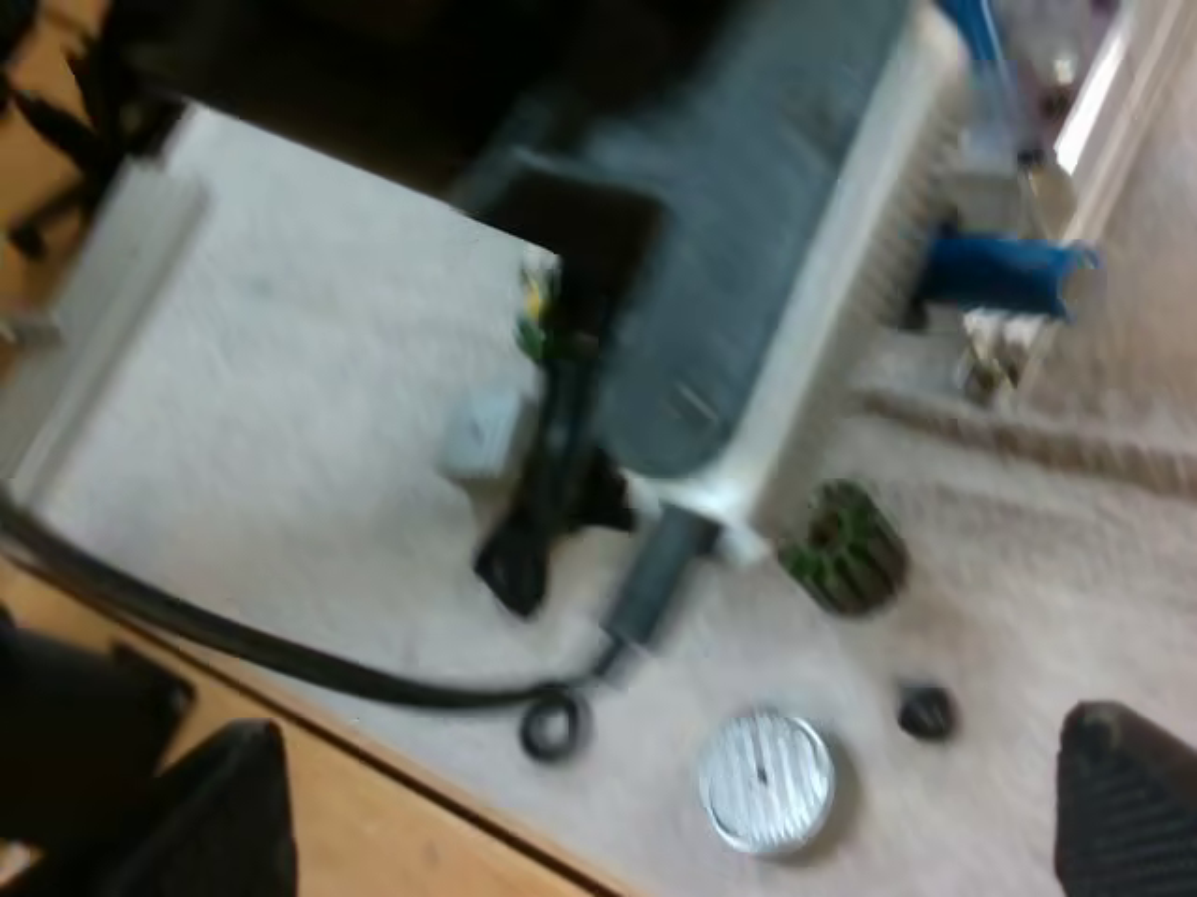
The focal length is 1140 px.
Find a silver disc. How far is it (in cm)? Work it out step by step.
Position in the image: (765, 782)
Edges: (761, 708), (771, 854)
Apparent size = √((771 - 761)² + (854 - 708)²) = 146 px
Real size ≈ 4.9 cm
Distance from the camera = focal length × real size / apparent size = 1140 × 4.9 / 146 = 38.3 cm
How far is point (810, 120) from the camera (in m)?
0.155
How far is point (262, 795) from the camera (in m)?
0.091
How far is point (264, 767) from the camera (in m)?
0.092
